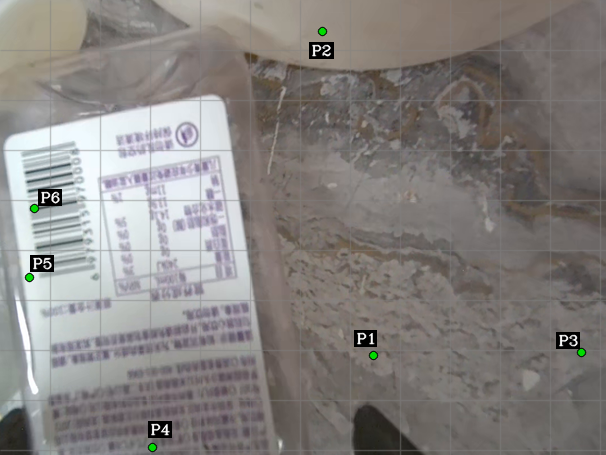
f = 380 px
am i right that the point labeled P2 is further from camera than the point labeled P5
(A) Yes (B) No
A

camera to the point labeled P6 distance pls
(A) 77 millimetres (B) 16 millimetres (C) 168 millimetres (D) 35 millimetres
A

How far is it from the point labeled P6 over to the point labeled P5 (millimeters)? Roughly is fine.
16 millimetres

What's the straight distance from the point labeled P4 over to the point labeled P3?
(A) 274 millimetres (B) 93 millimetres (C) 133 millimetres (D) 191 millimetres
C

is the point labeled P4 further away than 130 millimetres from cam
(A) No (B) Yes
A

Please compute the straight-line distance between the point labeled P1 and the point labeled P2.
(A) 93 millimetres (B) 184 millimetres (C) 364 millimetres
A

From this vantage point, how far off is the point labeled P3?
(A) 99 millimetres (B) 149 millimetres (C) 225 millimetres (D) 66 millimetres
B

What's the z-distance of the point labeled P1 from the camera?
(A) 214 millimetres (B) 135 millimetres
B

